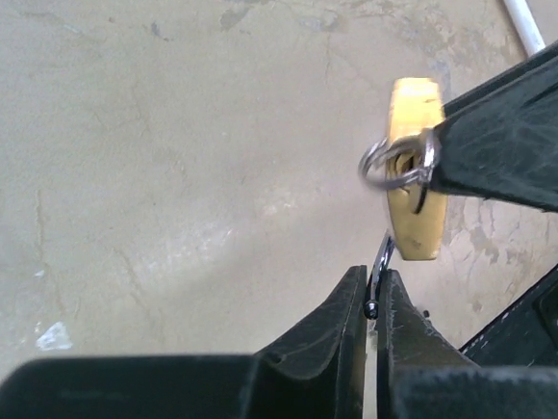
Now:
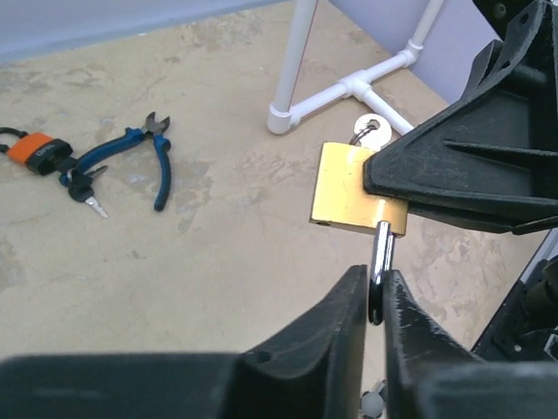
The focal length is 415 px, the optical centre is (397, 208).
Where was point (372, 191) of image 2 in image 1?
moved
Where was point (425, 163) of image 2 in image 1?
moved
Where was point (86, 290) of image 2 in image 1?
[74, 49]
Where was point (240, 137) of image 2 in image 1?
out of view
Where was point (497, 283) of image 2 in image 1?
[557, 243]
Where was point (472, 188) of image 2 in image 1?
moved
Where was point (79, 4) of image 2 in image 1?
out of view
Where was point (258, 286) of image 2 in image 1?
[301, 138]
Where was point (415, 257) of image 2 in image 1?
hidden
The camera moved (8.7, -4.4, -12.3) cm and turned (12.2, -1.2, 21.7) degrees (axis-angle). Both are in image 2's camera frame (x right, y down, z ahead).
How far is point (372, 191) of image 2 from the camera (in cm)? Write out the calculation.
Same point in image 1: it moved, so can't triangulate
Depth by eye ~ 15.0 cm
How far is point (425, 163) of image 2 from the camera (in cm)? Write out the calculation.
Same point in image 1: it moved, so can't triangulate
Depth by eye ~ 15.8 cm
